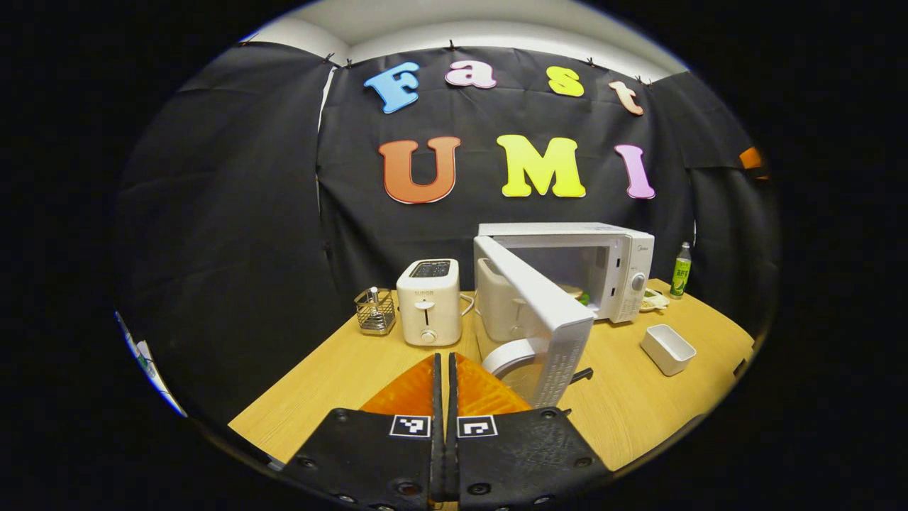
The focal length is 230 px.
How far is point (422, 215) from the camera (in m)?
0.768
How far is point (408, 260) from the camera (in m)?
0.796
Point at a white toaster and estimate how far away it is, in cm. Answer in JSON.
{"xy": [430, 279], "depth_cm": 42.0}
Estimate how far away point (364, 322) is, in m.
0.472
